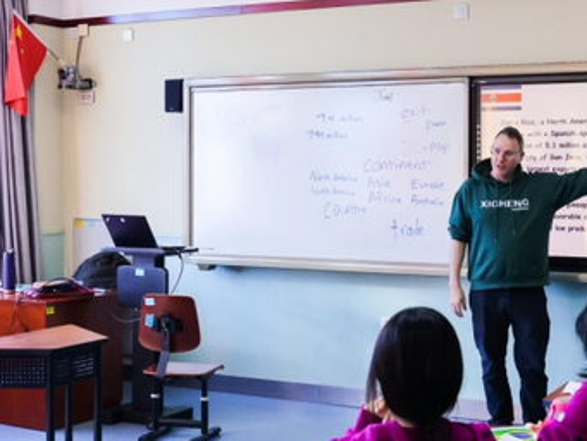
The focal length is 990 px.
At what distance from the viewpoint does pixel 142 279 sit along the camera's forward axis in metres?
5.77

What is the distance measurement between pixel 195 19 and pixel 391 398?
5.00m

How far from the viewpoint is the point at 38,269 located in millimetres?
6852

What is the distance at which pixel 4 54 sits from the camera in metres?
6.59

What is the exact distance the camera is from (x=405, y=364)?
1.90 meters

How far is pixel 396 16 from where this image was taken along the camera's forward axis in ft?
19.1

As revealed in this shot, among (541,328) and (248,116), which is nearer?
(541,328)

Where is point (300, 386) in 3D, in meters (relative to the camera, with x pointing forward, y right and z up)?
(6.25, 0.04, -1.05)

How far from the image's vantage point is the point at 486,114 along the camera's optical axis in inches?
216

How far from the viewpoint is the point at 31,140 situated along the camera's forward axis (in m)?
6.81

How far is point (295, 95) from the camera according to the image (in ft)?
20.0

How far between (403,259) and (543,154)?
1.01 m

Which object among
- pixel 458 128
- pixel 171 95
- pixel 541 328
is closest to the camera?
pixel 541 328

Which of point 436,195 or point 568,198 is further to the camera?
point 436,195

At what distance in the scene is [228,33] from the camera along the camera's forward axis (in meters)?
6.44

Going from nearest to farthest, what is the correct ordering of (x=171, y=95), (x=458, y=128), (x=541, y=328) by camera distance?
(x=541, y=328)
(x=458, y=128)
(x=171, y=95)

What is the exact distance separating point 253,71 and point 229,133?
422 millimetres

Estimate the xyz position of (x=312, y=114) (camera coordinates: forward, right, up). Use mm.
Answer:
(6046, 116, 643)

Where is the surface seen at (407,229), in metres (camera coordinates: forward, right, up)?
(5.75, 0.66, -0.05)

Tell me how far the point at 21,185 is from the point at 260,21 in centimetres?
194

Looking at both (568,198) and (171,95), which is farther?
(171,95)

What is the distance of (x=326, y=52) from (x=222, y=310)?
181 centimetres

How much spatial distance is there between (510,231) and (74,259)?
3545mm
